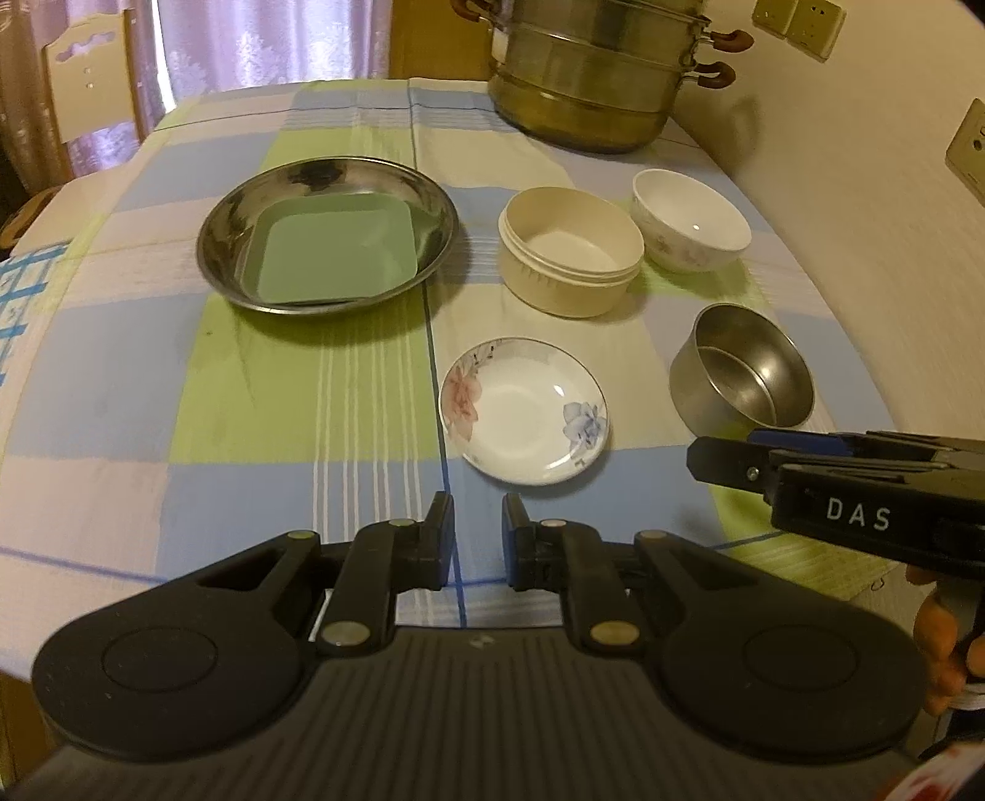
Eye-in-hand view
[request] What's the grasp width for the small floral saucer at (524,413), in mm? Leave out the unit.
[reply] 104
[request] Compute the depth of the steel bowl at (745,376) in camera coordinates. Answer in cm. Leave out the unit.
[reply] 34.5
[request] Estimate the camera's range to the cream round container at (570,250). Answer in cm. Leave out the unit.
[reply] 40.5
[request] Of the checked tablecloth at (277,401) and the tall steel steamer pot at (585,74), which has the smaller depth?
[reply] checked tablecloth
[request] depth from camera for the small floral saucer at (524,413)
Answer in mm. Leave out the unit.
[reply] 300
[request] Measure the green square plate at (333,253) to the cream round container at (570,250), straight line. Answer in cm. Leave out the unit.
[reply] 21.1
